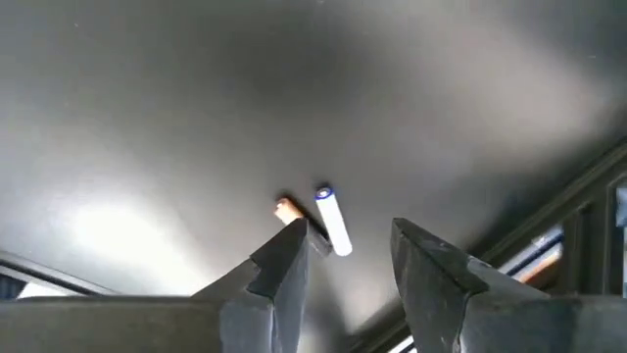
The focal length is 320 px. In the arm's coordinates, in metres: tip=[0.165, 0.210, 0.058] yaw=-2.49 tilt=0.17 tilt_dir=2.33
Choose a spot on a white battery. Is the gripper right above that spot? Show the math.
White battery: pixel (333, 221)
Going straight down, the gripper lands at: (333, 153)
Error right in the picture ≈ 0.001 m
Error up in the picture ≈ -0.036 m
Picture right, in the arm's axes = (cos(yaw), sin(yaw)) = (cos(-2.49), sin(-2.49)) = (-0.795, -0.606)
Picture up, in the arm's axes = (-sin(yaw), cos(yaw)) = (0.606, -0.795)
Move = error right · picture right + error up · picture up = 0.001 · (-0.795, -0.606) + (-0.036) · (0.606, -0.795) = (-0.023, 0.028) m
New position = tip + move = (0.165, 0.210) + (-0.023, 0.028) = (0.142, 0.238) m
Distance to move = √((-0.023)² + 0.028²) = 0.036 m
Lined up (within 0.02 m)? 0.036 ≥ 0.02, so no
